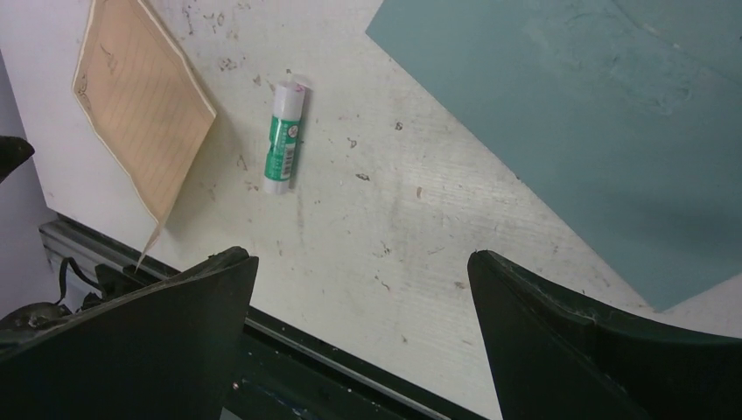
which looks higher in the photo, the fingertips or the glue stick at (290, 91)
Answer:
the glue stick at (290, 91)
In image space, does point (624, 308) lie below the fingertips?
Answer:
yes
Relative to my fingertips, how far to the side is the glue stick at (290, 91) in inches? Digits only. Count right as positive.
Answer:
-1.9
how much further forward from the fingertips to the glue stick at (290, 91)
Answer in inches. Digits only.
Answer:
5.6
